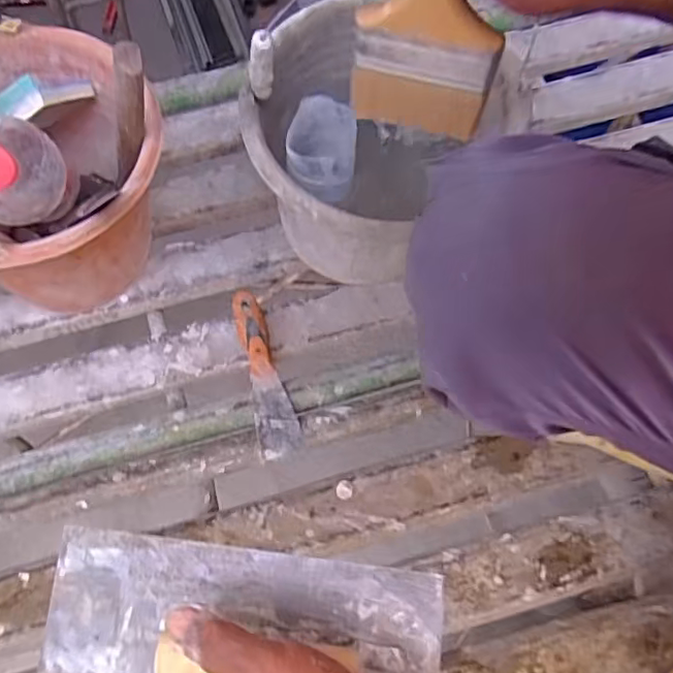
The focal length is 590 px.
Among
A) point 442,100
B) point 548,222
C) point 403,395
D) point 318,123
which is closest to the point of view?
point 548,222

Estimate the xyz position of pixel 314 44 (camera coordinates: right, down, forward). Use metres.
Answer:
(-0.027, -0.308, 0.657)

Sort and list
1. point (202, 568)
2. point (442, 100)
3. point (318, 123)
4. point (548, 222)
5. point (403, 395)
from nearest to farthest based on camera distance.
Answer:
point (548, 222) < point (202, 568) < point (442, 100) < point (318, 123) < point (403, 395)

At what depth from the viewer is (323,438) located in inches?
25.64

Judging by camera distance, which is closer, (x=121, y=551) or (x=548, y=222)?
(x=548, y=222)

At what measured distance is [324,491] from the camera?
0.621 m

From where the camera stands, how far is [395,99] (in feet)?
1.529

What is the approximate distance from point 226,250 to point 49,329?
0.774 feet

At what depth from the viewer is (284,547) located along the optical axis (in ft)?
1.919

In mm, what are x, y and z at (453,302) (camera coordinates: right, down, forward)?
(62, -17, 338)

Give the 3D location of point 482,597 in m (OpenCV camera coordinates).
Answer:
(0.141, 0.256, 0.585)

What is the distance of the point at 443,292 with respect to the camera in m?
0.337

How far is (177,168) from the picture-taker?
78.7 centimetres

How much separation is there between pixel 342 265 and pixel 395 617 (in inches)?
16.07

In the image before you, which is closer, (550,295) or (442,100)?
(550,295)

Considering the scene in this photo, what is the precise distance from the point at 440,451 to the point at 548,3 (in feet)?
1.404

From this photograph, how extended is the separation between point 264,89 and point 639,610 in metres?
0.614

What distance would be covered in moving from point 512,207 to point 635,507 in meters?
0.450

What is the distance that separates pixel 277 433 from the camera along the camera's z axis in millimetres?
646

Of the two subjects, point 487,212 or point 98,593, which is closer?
point 487,212

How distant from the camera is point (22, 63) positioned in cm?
62.0

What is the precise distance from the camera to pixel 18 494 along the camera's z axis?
1.930 feet

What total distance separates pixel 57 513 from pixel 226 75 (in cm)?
63.4
